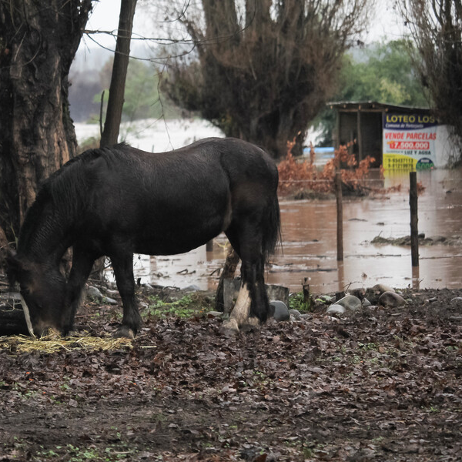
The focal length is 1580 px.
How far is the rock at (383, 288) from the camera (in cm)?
1937.5
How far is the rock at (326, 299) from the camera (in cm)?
1981.2
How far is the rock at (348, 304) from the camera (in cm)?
1860.9
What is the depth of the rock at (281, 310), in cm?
1720.3
